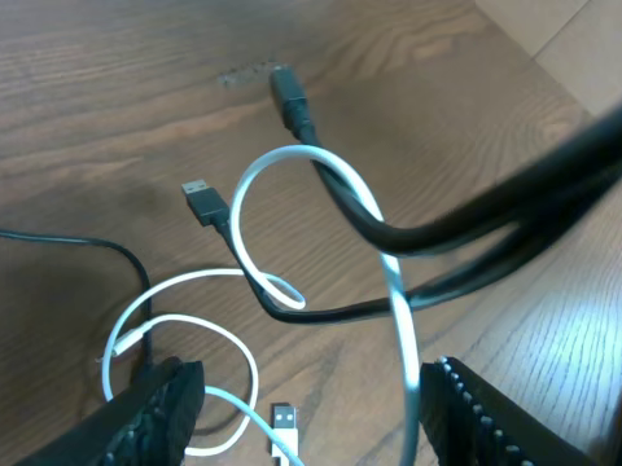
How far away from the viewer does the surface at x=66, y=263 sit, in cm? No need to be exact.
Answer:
From where the picture was taken, the surface at x=66, y=263 is about 23 centimetres away.
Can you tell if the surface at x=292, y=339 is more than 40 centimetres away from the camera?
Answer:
no
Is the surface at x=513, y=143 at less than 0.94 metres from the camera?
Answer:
yes
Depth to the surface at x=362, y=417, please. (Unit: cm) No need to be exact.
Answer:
The z-distance from the camera to the surface at x=362, y=417 is 26 centimetres.
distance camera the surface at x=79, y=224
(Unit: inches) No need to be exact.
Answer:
In this image, the depth of the surface at x=79, y=224 is roughly 10 inches.
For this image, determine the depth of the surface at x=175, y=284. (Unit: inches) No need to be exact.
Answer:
Along the camera's viewing axis, the surface at x=175, y=284 is 10 inches out.
